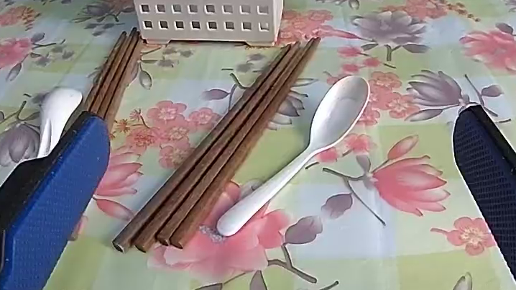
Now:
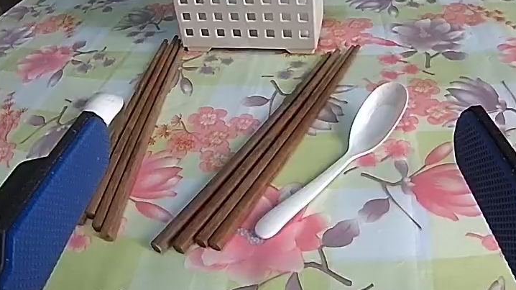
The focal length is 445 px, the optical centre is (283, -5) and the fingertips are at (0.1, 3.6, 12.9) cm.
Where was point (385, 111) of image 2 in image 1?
[346, 106]
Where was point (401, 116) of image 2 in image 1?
[362, 111]
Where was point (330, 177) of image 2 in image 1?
[292, 172]
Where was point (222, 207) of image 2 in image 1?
[183, 204]
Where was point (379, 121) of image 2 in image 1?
[340, 115]
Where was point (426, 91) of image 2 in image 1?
[387, 85]
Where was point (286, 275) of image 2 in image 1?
[250, 274]
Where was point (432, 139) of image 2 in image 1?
[394, 133]
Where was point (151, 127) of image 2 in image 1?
[110, 121]
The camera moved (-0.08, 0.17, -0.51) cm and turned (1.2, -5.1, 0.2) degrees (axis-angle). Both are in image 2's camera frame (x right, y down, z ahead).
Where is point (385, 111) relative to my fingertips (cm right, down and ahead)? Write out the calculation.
Match in image 1: (346, 106)
Lens distortion: small
Corrected for the turn = (346, 106) rotated by (-1.2, 5.1, -0.2) degrees = (388, 118)
Disparity in y = 118 - 111 = 7 px, too small to triangulate
Estimated depth: about 32.3 cm
Right of the camera: about 7.7 cm
Down from the camera: about 8.8 cm
From the fingertips = (right, down, depth) - fingertips = (7.7, 8.8, 32.3) - (0.1, 3.6, 12.9) = (7.6, 5.2, 19.4) cm
Between the fingers? no
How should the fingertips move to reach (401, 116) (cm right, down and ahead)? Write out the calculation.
Match in image 1: (362, 111)
Lens distortion: small
Corrected for the turn = (362, 111) rotated by (-1.2, 5.1, -0.2) degrees = (405, 123)
Disparity in y = 123 - 116 = 7 px, too small to triangulate
Estimated depth: about 30.7 cm
Right of the camera: about 8.5 cm
Down from the camera: about 8.8 cm
From the fingertips = (right, down, depth) - fingertips = (8.5, 8.8, 30.7) - (0.1, 3.6, 12.9) = (8.4, 5.2, 17.8) cm
Between the fingers? no
